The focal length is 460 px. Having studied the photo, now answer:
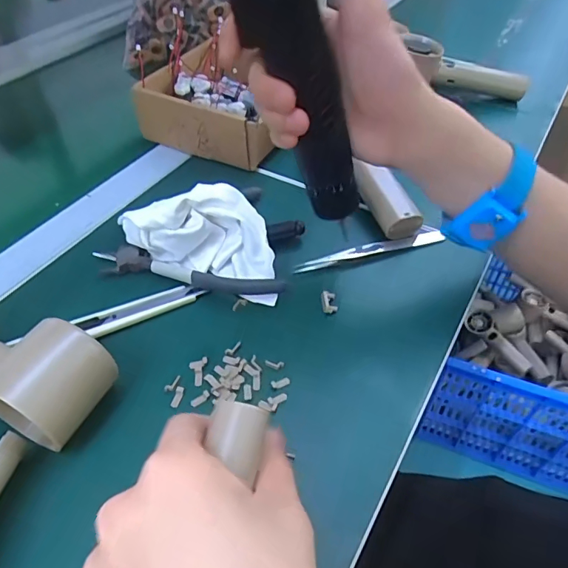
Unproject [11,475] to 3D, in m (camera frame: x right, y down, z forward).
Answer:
(-0.146, 0.102, 0.246)

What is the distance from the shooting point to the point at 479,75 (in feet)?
1.675

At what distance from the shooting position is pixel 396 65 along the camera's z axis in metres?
0.243

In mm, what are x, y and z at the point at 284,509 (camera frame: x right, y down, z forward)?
(0, 88, 179)

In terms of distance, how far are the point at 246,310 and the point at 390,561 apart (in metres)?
0.208

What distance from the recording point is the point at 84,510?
25.6cm

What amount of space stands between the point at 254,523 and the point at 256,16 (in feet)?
0.763

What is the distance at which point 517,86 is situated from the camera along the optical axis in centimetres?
51.0

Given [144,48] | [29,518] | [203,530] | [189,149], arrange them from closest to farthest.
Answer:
[203,530] < [29,518] < [189,149] < [144,48]

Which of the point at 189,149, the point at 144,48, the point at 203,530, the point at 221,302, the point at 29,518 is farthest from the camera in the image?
the point at 144,48

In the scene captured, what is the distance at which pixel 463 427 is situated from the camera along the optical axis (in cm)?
90.2

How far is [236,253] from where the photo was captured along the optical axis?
0.360 m

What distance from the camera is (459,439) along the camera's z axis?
94.9cm

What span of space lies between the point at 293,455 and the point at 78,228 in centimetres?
26.2

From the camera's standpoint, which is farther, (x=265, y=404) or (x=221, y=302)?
(x=221, y=302)

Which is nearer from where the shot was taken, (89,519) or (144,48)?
(89,519)

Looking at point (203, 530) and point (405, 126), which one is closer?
point (203, 530)

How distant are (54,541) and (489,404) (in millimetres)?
769

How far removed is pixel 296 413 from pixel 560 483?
88.4cm

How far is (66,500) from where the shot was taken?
0.257 m

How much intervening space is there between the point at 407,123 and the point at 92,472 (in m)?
0.272

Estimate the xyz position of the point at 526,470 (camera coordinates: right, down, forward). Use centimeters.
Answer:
(48.9, 37.6, 92.4)

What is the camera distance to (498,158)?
281 mm
